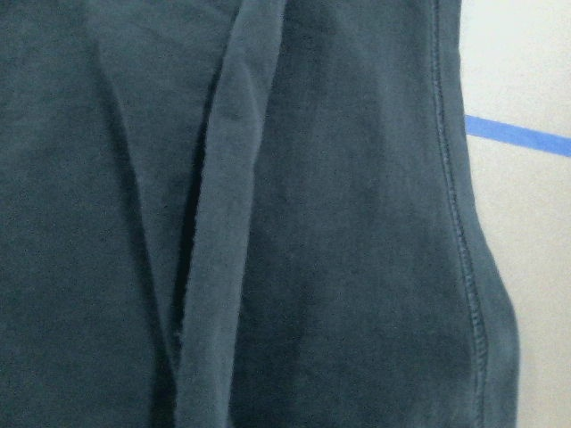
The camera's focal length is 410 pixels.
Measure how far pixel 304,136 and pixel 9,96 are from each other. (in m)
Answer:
0.121
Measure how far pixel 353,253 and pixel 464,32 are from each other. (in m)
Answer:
0.136
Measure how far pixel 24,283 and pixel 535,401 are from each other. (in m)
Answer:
0.203
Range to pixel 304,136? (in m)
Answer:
0.171
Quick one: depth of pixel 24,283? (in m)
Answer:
0.148
